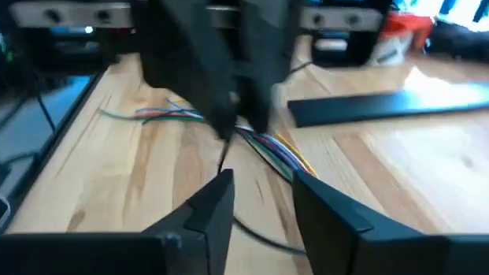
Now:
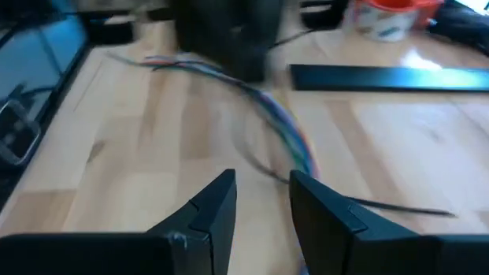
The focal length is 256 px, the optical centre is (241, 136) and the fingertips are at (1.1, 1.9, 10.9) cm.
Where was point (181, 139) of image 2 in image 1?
[173, 197]
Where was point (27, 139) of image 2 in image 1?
out of view
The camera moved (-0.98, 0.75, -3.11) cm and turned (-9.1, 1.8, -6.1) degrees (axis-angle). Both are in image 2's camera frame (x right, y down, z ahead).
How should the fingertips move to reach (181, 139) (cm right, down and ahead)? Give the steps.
Match in image 1: (173, 197)
Lens distortion: small
Without the rotation = (173, 197) rotated by (9.1, -1.8, 6.1) degrees = (162, 148)
Parallax in x = 162 - 181 = -19 px
Pixels from centre = 162 - 241 = -79 px
Depth = (focal length * move right - pixels from centre * move ahead) / parallax = (256 * (-0.98) - (-79) * (-3.11)) / (-19) = (-250.88 - 245.69) / (-19) = -496.57 / (-19) = 26.1 cm
Right of the camera = (x - centre x) * depth / focal length = (181 - 241) * 26.1 / 256 = -6.1 cm
Down from the camera = (y - centre y) * depth / focal length = (139 - 136) * 26.1 / 256 = 0.3 cm
From the fingertips = (right, down, depth) - fingertips = (-6.1, 0.3, 26.1) - (1.1, 1.9, 10.9) = (-7.2, -1.6, 15.2) cm
Between the fingers? no
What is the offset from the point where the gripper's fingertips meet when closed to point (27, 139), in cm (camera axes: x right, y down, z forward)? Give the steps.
Match in image 1: out of view, so can't triangulate
Estimated depth: about 23.5 cm
Right of the camera: about -19.8 cm
Down from the camera: about 0.3 cm
From the fingertips = (right, down, depth) - fingertips = (-19.8, 0.3, 23.5) - (1.1, 1.9, 10.9) = (-20.9, -1.6, 12.6) cm
Between the fingers? no
